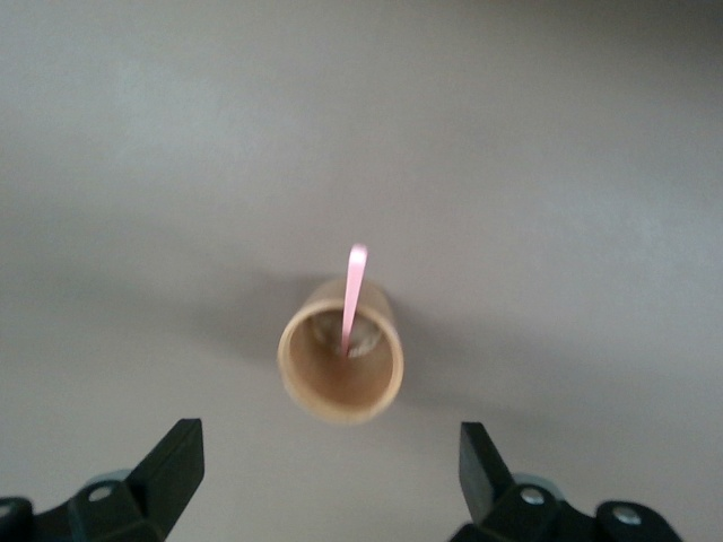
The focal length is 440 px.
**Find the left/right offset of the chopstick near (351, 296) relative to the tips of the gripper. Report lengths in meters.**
right by 0.005

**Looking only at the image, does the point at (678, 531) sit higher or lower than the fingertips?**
lower

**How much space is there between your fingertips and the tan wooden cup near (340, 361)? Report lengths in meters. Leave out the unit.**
0.217

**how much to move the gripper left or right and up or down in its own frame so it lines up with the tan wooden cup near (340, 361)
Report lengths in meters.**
left by 0.008, down by 0.043

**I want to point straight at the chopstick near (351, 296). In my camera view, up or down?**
up

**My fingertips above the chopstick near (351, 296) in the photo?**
no

